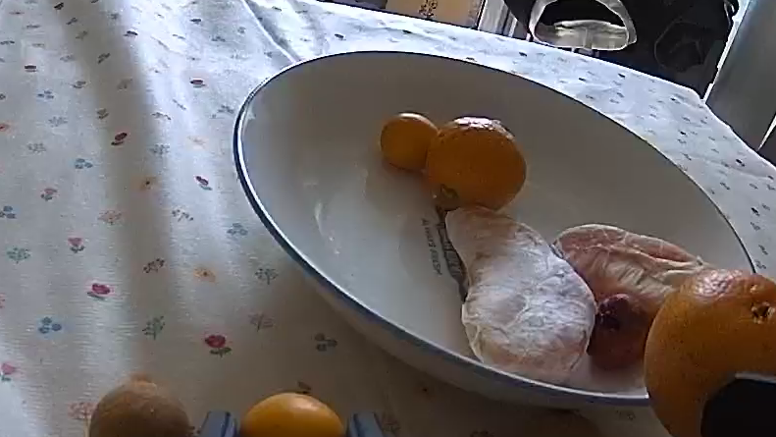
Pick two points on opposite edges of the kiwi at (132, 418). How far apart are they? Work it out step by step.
True size ≈ 2.4 cm
Endpoints: (88, 423), (187, 414)
Apparent size = sqrt((187 - 88)^2 + (423 - 414)^2) = 99 px
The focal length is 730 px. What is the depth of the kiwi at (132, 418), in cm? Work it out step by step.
Depth = focal length * true size / apparent size = 730 * 2.4 / 99 = 17.7 cm
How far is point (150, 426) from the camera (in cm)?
16.8
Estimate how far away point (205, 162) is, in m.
0.290
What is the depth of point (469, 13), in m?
2.319
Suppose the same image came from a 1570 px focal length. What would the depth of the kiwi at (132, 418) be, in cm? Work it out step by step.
Depth = focal length * true size / apparent size = 1570 * 2.4 / 99 = 38.1 cm
